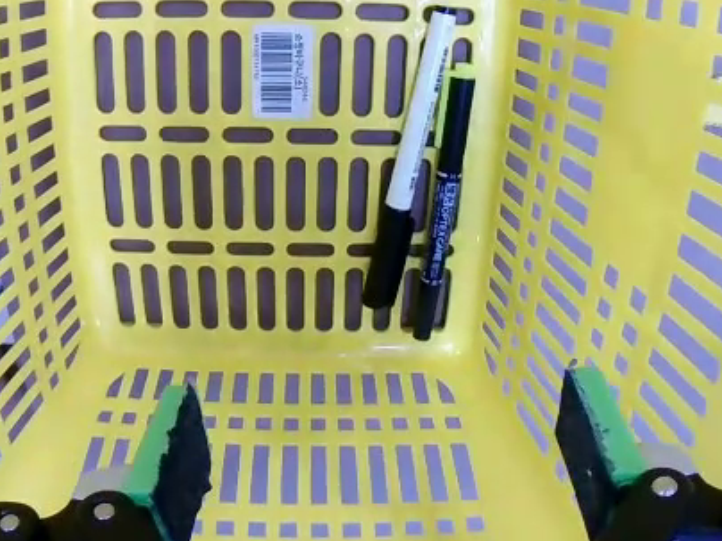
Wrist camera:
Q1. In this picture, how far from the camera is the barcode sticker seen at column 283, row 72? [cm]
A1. around 26.6 centimeters

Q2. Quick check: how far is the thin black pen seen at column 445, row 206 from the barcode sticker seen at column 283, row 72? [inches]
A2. around 3.7 inches

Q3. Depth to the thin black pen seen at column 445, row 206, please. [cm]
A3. around 28.9 centimeters

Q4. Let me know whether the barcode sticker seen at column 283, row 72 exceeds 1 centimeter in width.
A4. yes

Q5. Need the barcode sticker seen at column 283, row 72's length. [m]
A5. around 0.039 meters

